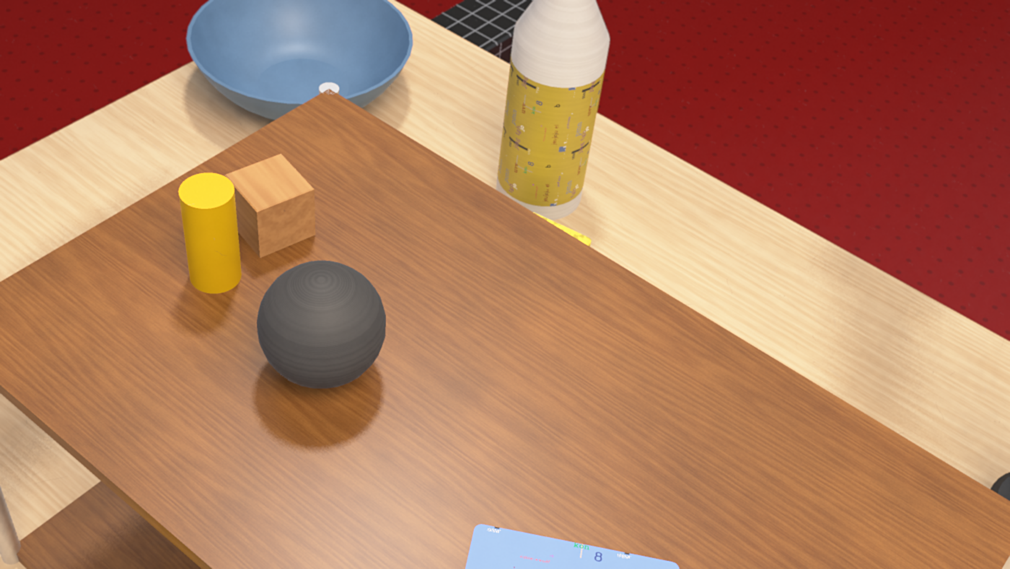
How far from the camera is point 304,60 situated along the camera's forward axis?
3.430 ft

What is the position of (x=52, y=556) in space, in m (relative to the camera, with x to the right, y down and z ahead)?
(-0.256, 0.154, 0.687)

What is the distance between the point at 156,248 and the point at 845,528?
351mm

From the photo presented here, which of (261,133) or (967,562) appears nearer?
(967,562)

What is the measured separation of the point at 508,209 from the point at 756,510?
8.37 inches

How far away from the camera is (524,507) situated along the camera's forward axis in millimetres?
514

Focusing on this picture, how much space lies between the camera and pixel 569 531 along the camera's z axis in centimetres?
50.8

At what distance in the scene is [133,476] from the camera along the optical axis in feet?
1.664

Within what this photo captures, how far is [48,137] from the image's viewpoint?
3.117 ft

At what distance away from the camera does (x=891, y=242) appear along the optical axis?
2256 mm

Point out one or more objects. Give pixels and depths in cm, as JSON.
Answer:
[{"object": "bowl", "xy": [299, 50], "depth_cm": 105.2}, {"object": "block", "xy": [273, 205], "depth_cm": 58.6}]

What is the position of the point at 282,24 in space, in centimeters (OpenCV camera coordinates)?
(-19.3, -22.4, 105.1)

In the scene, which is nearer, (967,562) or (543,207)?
(967,562)

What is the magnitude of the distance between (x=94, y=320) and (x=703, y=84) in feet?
6.976

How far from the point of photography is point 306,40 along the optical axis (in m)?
1.055

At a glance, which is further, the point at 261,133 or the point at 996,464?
the point at 996,464

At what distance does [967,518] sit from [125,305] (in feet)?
1.297

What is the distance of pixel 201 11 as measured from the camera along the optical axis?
3.268 feet
